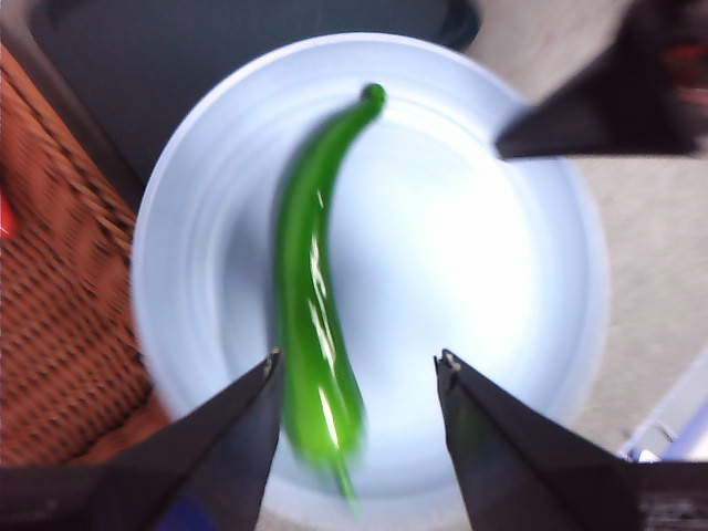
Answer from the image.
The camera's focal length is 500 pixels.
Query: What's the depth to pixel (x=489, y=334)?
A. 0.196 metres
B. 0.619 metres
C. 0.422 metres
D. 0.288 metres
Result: D.
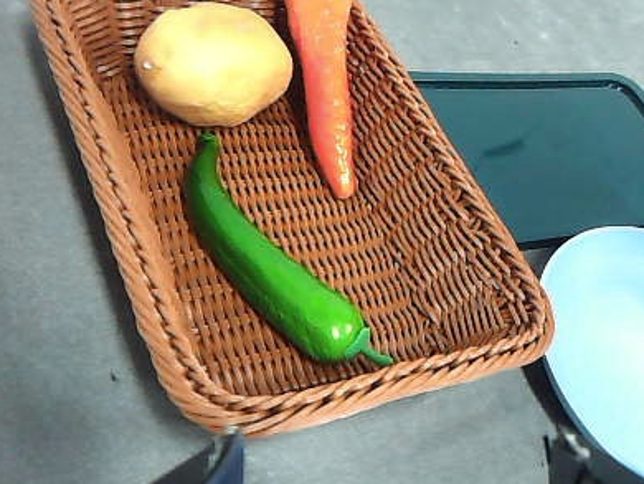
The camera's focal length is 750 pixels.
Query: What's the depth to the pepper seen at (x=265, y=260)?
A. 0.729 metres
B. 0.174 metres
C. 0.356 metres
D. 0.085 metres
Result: C.
